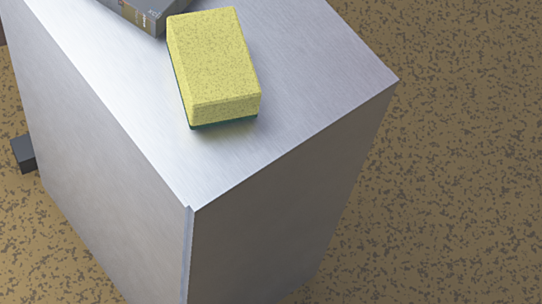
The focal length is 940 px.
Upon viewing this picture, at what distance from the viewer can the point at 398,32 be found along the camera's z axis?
56.70 inches

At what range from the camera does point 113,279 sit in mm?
1189

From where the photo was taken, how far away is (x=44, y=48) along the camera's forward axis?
32.99 inches

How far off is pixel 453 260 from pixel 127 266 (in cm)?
46.1

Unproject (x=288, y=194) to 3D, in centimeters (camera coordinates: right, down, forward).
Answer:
(1.6, 3.9, 86.3)

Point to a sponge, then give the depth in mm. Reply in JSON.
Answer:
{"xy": [213, 67], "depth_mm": 751}

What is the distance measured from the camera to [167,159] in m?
0.75

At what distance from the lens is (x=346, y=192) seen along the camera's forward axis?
39.40 inches

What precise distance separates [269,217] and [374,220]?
0.43m

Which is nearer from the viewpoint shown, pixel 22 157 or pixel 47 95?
pixel 47 95

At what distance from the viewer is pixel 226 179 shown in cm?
74.9

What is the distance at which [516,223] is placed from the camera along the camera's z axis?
51.49 inches

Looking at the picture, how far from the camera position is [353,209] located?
1.29 m

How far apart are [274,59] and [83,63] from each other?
0.531 ft

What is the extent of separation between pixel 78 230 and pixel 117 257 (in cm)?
14.3

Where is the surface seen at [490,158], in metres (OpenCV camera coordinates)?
(0.317, 0.010, 1.353)

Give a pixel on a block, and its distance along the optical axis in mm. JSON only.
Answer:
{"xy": [24, 153], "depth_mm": 1236}
